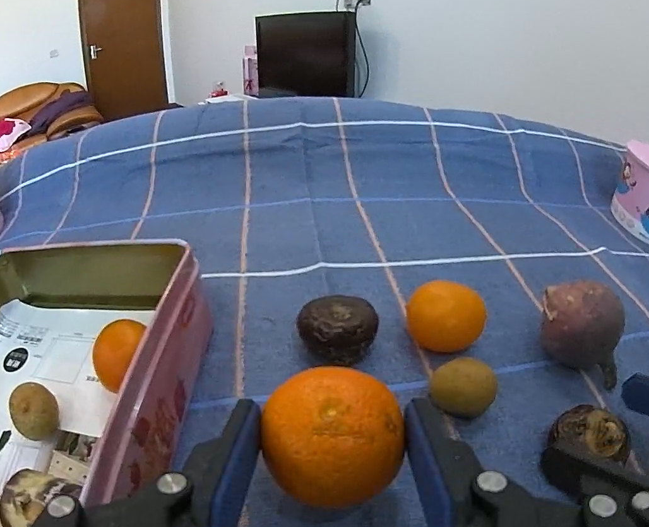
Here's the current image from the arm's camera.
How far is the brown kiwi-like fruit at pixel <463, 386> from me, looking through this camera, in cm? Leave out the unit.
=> 14.3
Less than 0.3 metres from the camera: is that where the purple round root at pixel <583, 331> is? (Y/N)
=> Y
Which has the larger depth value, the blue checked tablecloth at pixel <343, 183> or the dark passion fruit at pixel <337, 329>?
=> blue checked tablecloth
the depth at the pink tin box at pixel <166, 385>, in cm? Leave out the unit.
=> 13.4
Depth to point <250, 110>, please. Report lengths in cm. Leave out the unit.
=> 35.0
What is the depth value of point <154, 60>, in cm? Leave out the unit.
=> 348.1
